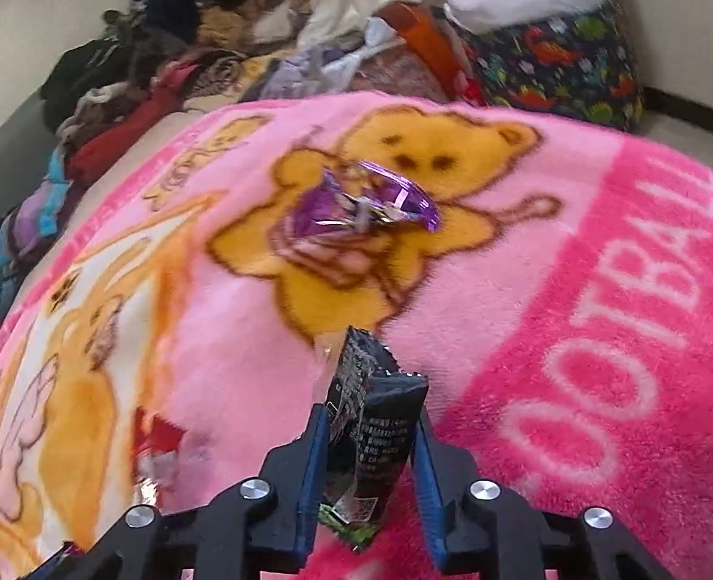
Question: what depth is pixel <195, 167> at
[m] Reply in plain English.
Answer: Relative to the camera, pixel <195, 167> sits at a depth of 0.468m.

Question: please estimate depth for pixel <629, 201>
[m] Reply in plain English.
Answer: Pixel <629, 201> is at a depth of 0.160m.

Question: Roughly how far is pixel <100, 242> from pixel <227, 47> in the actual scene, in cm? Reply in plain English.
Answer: The distance of pixel <100, 242> from pixel <227, 47> is about 122.7cm.

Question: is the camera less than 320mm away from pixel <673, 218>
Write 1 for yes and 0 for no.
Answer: 1

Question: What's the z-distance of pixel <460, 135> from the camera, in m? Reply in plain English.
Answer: Measured from the camera, pixel <460, 135> is 0.246m away.

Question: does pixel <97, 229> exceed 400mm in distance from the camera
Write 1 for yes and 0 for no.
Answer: 1

